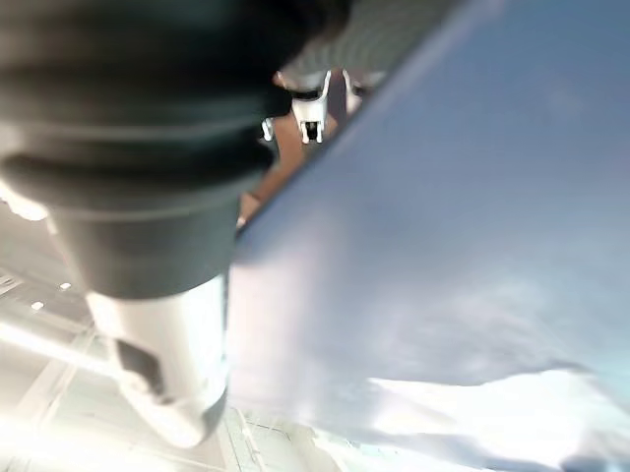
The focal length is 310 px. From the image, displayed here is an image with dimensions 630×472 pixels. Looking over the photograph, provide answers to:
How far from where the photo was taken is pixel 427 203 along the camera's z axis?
91 mm

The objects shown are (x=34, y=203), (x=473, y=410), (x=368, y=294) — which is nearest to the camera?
(x=34, y=203)

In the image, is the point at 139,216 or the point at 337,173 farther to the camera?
the point at 337,173

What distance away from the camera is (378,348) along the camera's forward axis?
5.89 inches

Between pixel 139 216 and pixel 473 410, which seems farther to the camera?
pixel 473 410

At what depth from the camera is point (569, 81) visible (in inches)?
2.49

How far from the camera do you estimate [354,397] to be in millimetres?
195

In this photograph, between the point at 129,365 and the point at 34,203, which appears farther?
the point at 129,365

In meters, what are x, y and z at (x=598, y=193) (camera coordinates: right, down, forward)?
(0.077, -0.015, 0.080)

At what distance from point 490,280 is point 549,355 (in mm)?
56

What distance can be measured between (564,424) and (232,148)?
23.2 cm

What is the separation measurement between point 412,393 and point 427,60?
0.17 metres

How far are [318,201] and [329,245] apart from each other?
0.02 meters

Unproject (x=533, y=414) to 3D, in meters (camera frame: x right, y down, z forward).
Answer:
(0.129, 0.091, 0.172)

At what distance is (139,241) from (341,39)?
65 mm

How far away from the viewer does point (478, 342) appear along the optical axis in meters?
0.13

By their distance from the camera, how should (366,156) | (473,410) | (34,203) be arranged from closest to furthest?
(34,203) → (366,156) → (473,410)

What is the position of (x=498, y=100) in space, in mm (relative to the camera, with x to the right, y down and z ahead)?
(43, -33, 68)

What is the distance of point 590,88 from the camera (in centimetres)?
6.4

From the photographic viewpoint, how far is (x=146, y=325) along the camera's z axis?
0.08 metres

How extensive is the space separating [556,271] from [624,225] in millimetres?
22

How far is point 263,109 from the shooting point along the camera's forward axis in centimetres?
6.6

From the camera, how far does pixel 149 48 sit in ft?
0.16
